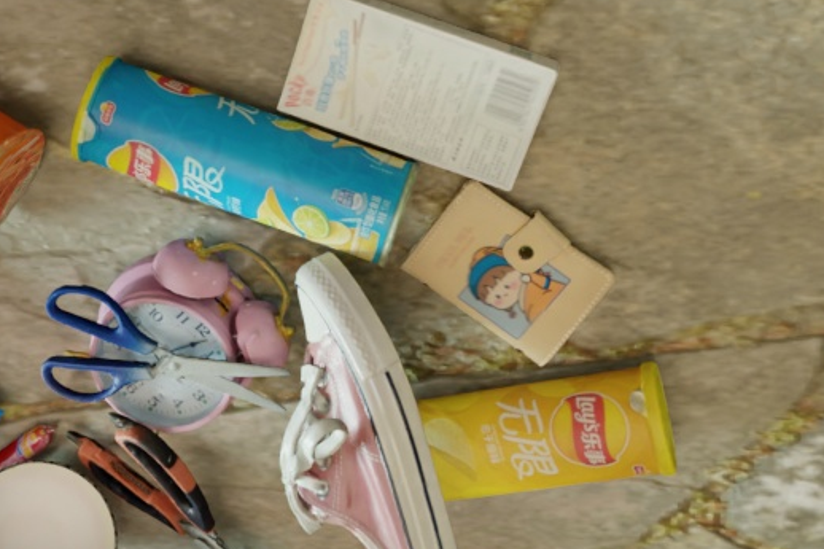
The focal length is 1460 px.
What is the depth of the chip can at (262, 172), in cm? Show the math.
Opposite edges: (80, 102), (402, 211)
Real size parallel to the image plane: about 21.5 cm
Size in the image = sqrt((402 - 80)^2 + (211 - 102)^2) = 340 px
Distance from the camera = focal length * real size / size in the image = 1460 * 21.5 / 340 = 92.3 cm
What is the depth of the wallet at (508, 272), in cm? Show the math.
Opposite edges: (438, 217), (584, 320)
Real size parallel to the image plane: about 11.4 cm
Size in the image = sqrt((584 - 438)^2 + (320 - 217)^2) = 179 px
Distance from the camera = focal length * real size / size in the image = 1460 * 11.4 / 179 = 93.0 cm
